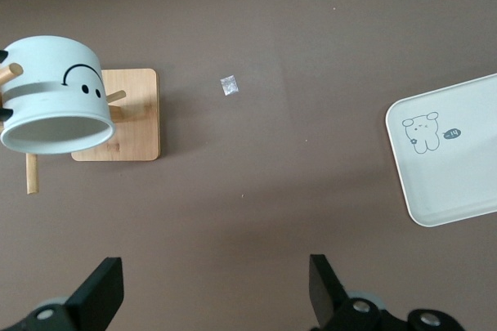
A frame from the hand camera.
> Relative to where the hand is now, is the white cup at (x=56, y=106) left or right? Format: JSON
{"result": "left"}
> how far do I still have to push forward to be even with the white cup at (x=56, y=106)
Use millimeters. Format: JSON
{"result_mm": 108}
